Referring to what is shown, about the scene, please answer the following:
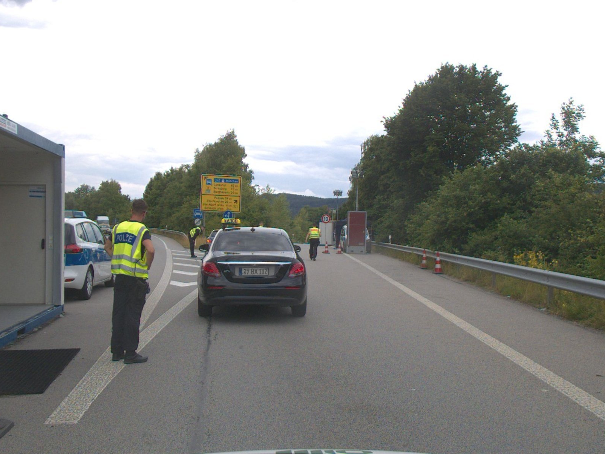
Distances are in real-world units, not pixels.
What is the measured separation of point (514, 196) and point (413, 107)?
60.5 feet

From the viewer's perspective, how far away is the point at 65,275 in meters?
11.6

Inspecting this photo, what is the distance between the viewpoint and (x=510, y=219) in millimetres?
18846

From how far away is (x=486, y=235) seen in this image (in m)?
21.5

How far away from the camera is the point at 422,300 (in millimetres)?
13222

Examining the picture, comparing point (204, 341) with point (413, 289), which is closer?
point (204, 341)

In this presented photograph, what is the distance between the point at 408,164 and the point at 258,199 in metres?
25.0

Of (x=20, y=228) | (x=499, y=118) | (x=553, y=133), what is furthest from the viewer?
(x=499, y=118)

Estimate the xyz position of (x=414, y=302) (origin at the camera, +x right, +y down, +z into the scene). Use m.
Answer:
(2.36, 1.51, 12.94)

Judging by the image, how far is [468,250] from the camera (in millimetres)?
21838

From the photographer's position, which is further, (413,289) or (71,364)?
(413,289)

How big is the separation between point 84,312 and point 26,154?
9.17ft

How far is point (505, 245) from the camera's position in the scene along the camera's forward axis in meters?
19.4

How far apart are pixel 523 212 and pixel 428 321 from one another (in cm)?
1329

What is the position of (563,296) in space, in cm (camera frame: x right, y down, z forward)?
(521, 133, 1227)

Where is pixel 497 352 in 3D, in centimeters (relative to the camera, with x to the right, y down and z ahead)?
(244, 149, 768)

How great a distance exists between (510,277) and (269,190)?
5452 centimetres

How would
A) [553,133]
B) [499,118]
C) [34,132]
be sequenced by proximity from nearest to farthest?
[34,132]
[553,133]
[499,118]

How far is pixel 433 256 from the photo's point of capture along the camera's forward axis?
966 inches

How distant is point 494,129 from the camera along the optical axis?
39737mm

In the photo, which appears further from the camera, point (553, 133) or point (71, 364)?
point (553, 133)

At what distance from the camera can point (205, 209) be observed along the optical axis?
165 ft

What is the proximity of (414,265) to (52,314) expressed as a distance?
19628 millimetres
